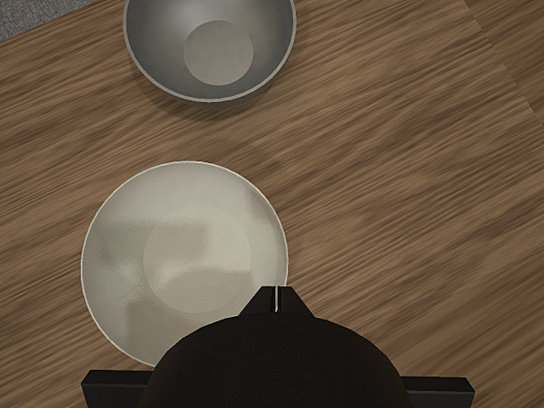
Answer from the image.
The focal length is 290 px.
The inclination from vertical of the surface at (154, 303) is 60°.
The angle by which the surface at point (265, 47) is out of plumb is 61°.
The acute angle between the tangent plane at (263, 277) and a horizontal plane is 38°.
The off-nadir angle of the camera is 6°.
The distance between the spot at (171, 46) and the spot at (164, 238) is 0.17 metres.
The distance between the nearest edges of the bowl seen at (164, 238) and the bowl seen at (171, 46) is 0.05 metres.
